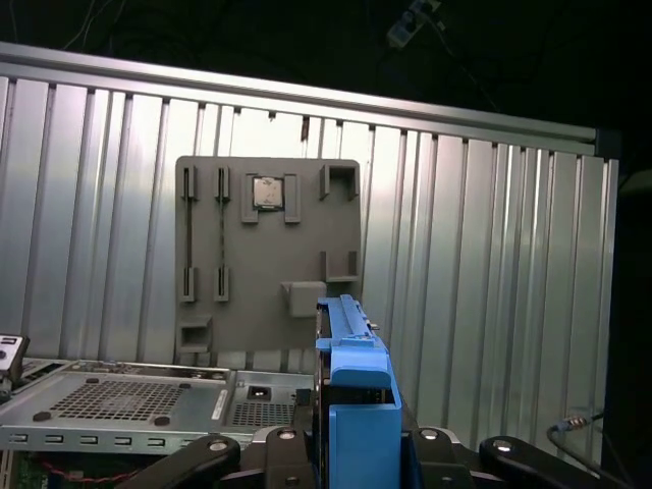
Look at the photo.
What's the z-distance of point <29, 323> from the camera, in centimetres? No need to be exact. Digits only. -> 42
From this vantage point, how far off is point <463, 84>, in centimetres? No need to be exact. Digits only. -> 137
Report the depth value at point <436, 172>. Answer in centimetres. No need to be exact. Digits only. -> 49
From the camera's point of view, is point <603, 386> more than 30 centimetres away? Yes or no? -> Yes.
